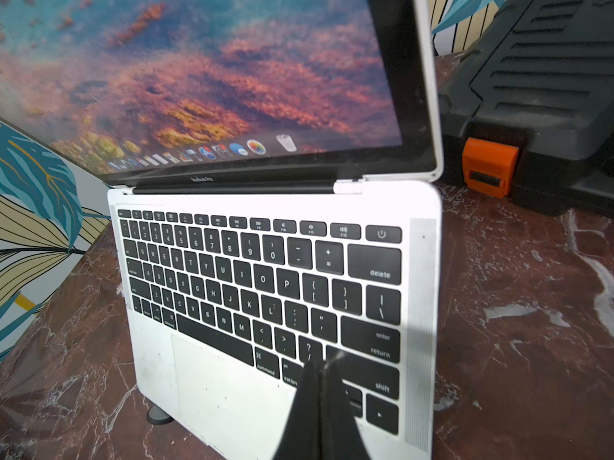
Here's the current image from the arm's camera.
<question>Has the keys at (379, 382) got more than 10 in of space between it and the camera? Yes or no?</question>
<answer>No.</answer>
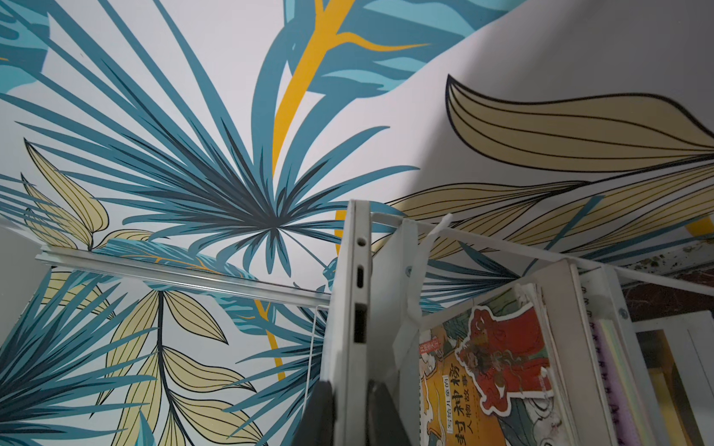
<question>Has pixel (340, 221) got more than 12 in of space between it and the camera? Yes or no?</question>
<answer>Yes.</answer>
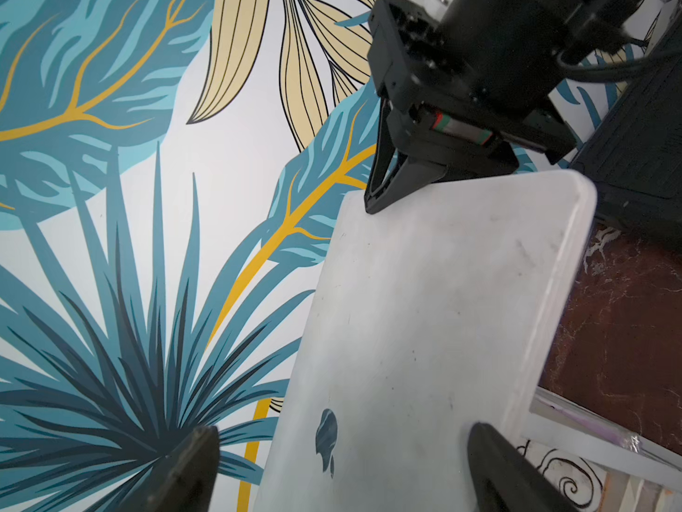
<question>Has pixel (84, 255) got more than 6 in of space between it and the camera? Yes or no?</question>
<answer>Yes.</answer>
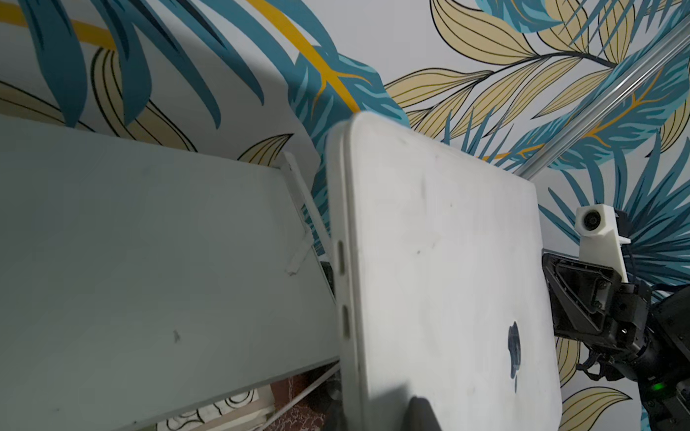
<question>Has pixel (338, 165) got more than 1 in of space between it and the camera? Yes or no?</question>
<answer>Yes.</answer>
